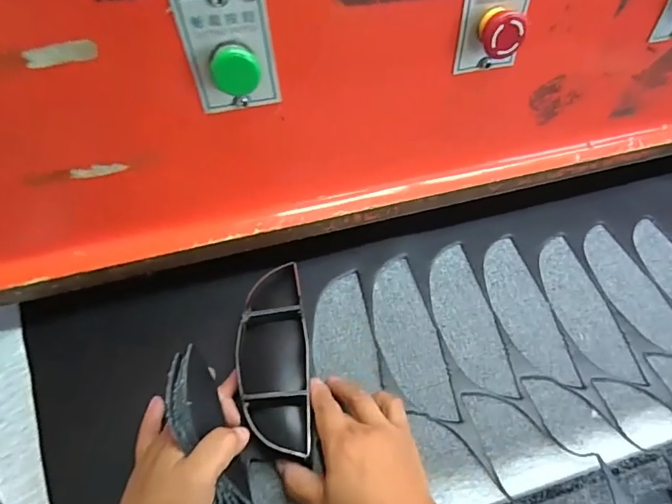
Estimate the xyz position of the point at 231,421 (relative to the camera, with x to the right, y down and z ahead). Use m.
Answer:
(-0.082, 0.134, 0.369)

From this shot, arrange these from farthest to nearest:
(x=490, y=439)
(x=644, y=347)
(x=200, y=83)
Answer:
(x=644, y=347)
(x=490, y=439)
(x=200, y=83)

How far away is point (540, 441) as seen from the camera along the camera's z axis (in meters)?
0.386

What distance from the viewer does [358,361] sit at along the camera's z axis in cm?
44.2

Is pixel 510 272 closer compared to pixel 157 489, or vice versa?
pixel 157 489

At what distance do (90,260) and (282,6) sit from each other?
0.288 metres

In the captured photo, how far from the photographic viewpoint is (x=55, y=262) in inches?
17.48

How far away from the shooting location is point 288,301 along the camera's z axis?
47.2 cm

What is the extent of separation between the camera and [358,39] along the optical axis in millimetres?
358

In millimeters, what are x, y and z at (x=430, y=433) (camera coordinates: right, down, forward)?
(84, 161, 398)

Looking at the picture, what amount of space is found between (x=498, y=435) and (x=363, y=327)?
6.34 inches

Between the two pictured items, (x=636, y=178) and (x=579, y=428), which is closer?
(x=579, y=428)

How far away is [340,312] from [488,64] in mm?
277

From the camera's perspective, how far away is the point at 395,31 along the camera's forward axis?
0.359 meters

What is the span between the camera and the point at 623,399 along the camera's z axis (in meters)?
0.405

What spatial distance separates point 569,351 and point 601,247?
0.494ft

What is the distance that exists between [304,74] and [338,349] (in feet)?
0.831

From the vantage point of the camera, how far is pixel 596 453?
0.370 m

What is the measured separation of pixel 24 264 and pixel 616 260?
0.608 m

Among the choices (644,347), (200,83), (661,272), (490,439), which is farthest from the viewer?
(661,272)

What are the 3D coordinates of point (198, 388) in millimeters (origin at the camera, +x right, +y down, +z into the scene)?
(-104, 105, 363)

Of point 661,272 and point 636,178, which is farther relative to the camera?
point 636,178

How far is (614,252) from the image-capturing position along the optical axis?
50.4 centimetres
